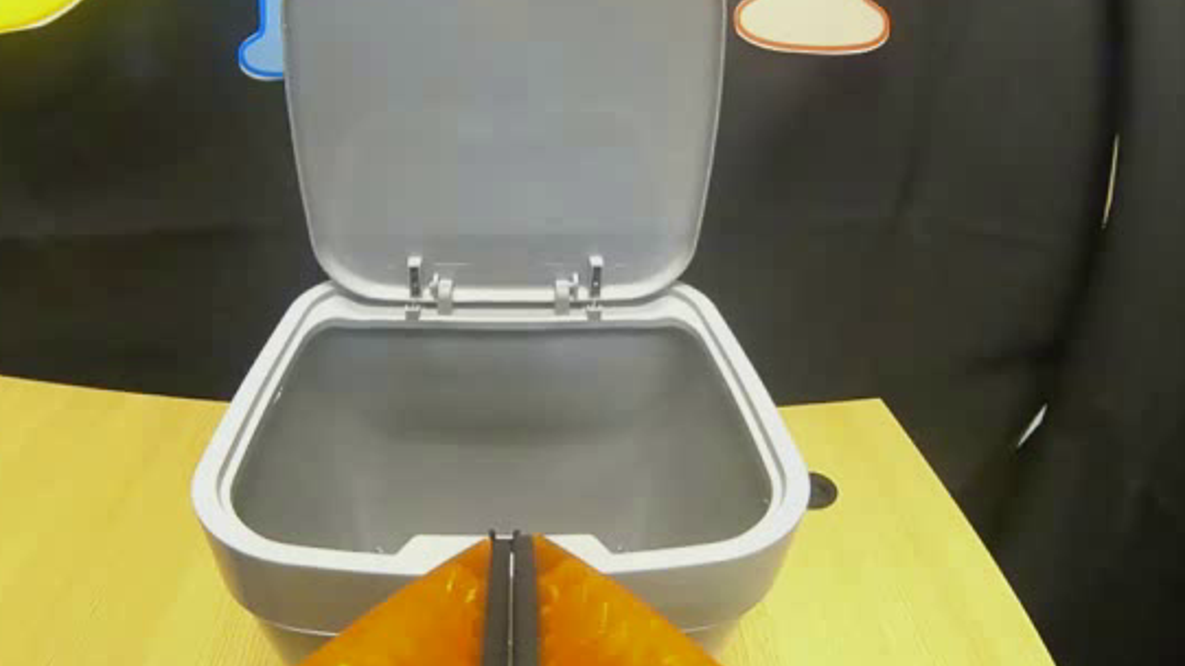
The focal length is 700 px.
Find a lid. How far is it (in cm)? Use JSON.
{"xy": [502, 51], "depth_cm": 27.8}
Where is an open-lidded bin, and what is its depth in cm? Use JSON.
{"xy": [502, 384], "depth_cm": 35.7}
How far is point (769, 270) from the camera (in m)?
0.686
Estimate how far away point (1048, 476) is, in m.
0.617
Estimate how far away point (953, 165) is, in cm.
63.5
